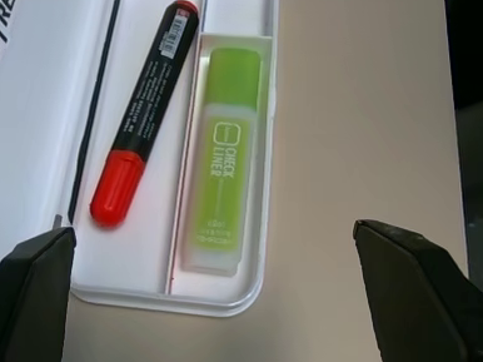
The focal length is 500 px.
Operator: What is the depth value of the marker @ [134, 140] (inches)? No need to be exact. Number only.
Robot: 9
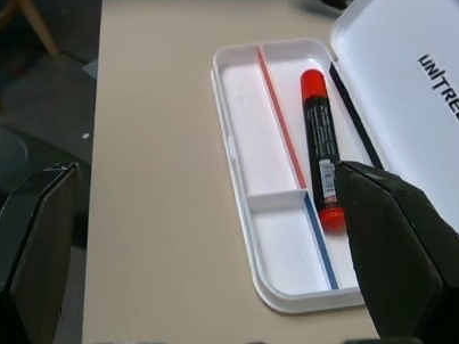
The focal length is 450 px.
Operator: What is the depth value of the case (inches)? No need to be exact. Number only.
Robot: 10
